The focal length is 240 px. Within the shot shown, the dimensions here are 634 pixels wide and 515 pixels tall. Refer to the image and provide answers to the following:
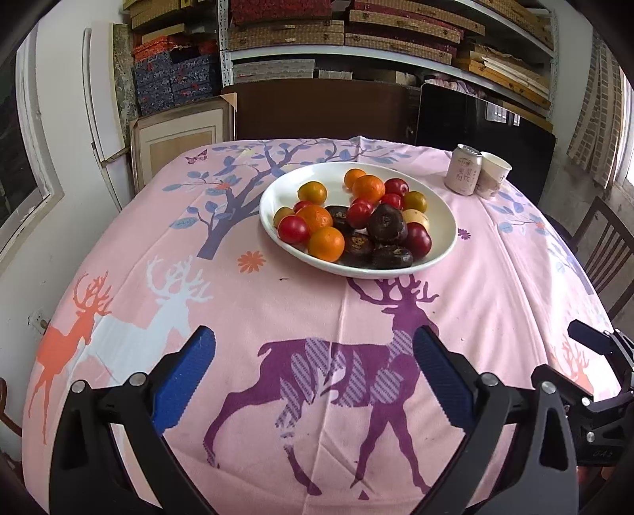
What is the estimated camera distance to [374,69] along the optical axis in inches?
35.94

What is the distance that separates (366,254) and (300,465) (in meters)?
0.200

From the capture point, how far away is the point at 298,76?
913 mm

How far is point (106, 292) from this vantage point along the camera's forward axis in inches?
8.61

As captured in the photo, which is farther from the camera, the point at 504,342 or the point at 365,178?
the point at 365,178

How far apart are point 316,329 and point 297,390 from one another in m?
0.058

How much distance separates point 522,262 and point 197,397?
17.23 inches

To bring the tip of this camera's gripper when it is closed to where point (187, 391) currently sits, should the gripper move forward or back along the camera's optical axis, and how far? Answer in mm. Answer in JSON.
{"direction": "back", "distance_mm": 53}

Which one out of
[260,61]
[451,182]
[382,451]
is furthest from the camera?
[260,61]

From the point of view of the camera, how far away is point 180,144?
3.263 ft

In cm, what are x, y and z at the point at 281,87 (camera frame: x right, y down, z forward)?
(-14.8, -79.5, 90.8)

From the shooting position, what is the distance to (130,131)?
0.922 meters

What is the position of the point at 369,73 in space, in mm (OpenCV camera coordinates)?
(279, -941, 931)

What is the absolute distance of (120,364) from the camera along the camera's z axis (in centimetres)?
16.5

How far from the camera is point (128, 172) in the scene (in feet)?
3.474

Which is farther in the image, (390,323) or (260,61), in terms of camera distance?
(260,61)

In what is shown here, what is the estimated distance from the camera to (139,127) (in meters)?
0.922

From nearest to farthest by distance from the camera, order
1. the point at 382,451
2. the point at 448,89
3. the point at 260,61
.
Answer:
the point at 382,451 < the point at 448,89 < the point at 260,61

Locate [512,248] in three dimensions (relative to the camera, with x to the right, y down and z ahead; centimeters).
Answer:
(31.3, -2.0, 29.0)

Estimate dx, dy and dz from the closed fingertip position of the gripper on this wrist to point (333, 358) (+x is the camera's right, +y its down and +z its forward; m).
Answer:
(0.017, 0.047, 0.062)

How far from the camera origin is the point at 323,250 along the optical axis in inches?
8.77

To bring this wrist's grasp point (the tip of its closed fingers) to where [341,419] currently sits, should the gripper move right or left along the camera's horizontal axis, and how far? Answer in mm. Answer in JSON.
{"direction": "right", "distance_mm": 22}

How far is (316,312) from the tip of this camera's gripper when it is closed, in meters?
0.094

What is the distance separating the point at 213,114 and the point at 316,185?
0.979 meters

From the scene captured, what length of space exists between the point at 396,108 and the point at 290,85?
505 mm

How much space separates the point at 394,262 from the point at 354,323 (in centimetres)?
6.7

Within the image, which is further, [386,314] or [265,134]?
[265,134]
